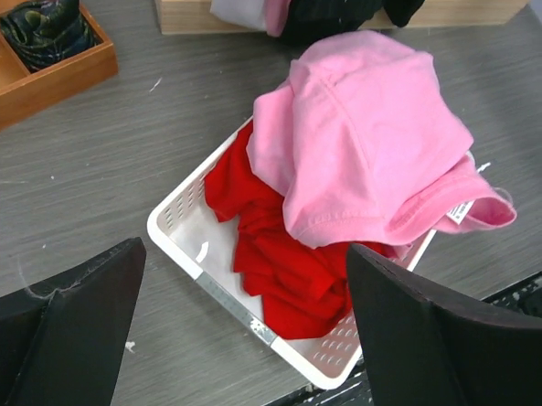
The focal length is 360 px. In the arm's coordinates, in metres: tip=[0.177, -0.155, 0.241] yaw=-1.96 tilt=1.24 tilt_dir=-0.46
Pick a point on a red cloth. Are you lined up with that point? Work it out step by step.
Red cloth: pixel (299, 280)
Where the gripper would land if lowered vertically: (210, 292)
Offset right in the picture ≈ 0.084 m
Offset up in the picture ≈ 0.016 m
Picture right, in the arm's axes = (cos(yaw), sin(yaw)) = (cos(-1.96), sin(-1.96)) = (-0.379, -0.925)
Picture up, in the arm's axes = (-sin(yaw), cos(yaw)) = (0.925, -0.379)
Move = offset right × picture right + offset up × picture up = 0.084 × (-0.379, -0.925) + 0.016 × (0.925, -0.379) = (-0.017, -0.084) m
Target = tip + move = (0.177, -0.155) + (-0.017, -0.084) = (0.160, -0.239) m
Length of the move = √((-0.017)² + (-0.084)²) = 0.086 m
Lined up (within 0.02 m)? 0.086 ≥ 0.02, so no
